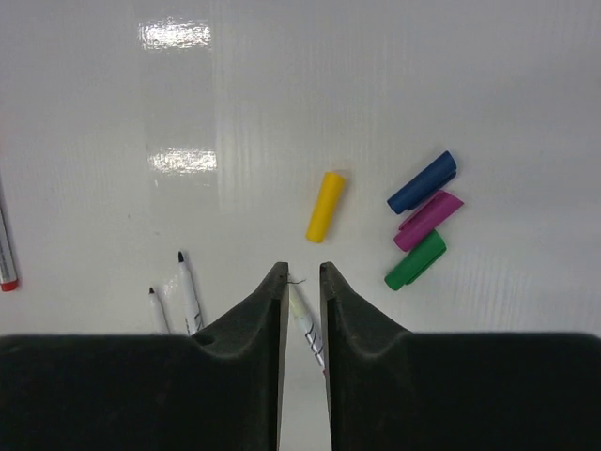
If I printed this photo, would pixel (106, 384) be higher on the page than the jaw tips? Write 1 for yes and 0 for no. 0
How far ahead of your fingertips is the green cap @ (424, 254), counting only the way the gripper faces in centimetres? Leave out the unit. 3.8
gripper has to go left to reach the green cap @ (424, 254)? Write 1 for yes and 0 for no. 0
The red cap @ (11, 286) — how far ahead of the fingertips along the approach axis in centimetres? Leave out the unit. 5.8
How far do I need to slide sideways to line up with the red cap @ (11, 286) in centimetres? left 22.1
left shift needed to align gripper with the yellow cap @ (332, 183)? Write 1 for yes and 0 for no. 0
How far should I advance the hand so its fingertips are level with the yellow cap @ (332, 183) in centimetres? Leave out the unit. 6.8
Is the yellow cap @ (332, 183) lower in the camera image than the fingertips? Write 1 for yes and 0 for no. 0
